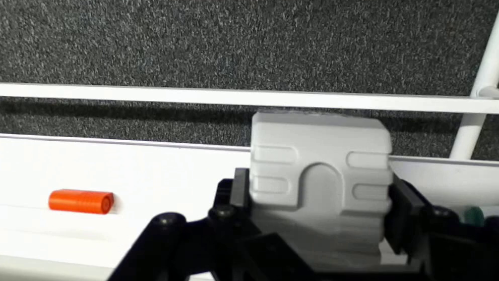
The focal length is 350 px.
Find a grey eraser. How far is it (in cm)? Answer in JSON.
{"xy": [321, 186], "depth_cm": 15.3}
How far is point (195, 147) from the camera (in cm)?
24.4
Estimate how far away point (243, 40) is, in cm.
82.4
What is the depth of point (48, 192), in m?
0.263
